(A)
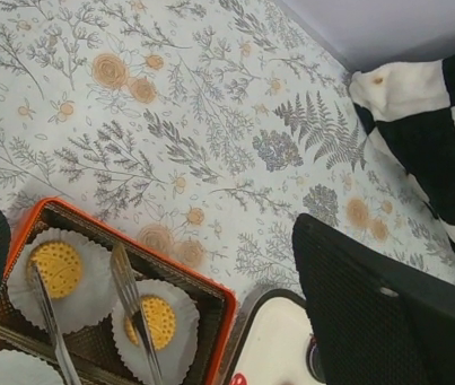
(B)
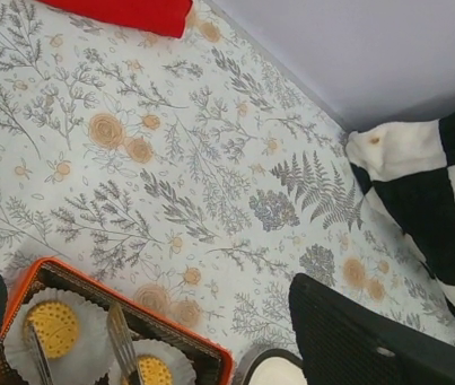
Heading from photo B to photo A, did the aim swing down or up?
Down
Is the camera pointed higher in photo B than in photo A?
Yes
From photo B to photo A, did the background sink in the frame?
No
